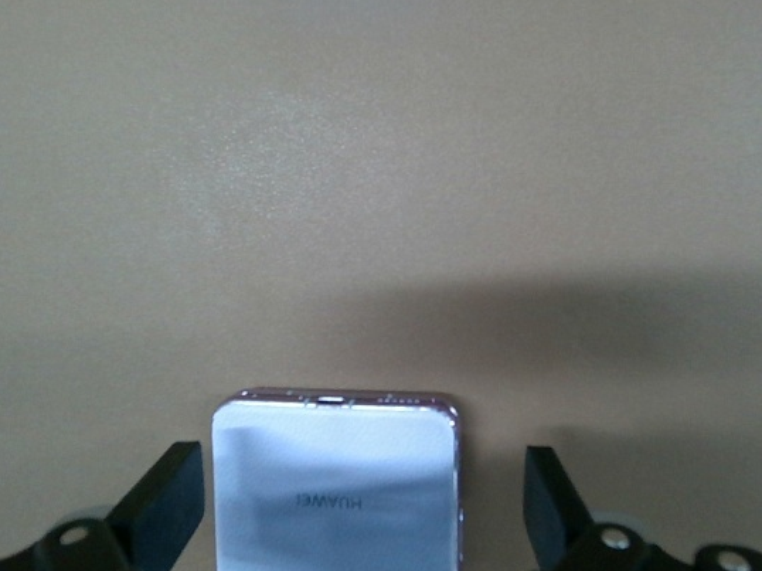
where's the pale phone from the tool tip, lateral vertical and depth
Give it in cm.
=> 1.0 centimetres left, then 1.2 centimetres down, then 0.3 centimetres back.
